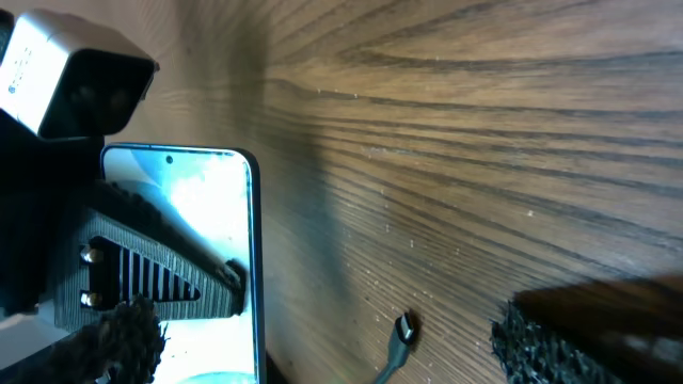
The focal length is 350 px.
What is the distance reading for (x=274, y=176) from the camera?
8.43 inches

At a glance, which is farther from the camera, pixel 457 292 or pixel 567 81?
pixel 457 292

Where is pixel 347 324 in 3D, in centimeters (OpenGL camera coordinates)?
(0.5, -7.7, -19.9)

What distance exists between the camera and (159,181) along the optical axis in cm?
13.9

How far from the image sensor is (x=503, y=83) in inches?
3.11

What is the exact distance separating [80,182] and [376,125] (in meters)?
0.126

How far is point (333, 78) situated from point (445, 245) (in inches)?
2.89

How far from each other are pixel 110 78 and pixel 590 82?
148 millimetres

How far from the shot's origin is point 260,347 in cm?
13.8

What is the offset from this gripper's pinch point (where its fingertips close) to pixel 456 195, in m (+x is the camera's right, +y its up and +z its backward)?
(0.035, 0.033, -0.007)

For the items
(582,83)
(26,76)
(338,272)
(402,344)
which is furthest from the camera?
(338,272)

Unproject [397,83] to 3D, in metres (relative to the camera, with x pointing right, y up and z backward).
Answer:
(0.018, 0.033, -0.106)

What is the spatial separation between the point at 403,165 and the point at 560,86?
0.176ft

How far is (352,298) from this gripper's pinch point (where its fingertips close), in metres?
0.090

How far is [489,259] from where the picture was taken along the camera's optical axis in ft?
0.327

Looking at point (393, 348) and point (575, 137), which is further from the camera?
point (393, 348)

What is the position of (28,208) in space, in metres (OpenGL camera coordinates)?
(-0.122, -0.007, -0.135)

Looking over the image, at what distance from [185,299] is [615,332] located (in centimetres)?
13.6

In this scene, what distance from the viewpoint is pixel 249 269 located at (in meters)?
0.133

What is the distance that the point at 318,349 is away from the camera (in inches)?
10.21

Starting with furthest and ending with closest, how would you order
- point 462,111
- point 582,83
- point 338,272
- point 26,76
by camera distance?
1. point 338,272
2. point 26,76
3. point 462,111
4. point 582,83

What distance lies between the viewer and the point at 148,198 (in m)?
0.141

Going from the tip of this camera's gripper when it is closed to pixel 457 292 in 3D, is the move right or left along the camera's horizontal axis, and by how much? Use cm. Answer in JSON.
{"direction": "right", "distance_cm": 4.0}

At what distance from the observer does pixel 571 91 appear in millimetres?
68

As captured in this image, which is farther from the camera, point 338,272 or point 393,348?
point 338,272

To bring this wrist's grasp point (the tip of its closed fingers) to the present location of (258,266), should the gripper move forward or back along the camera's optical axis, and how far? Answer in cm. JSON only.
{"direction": "forward", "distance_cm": 3.9}

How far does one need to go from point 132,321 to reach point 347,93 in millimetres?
96
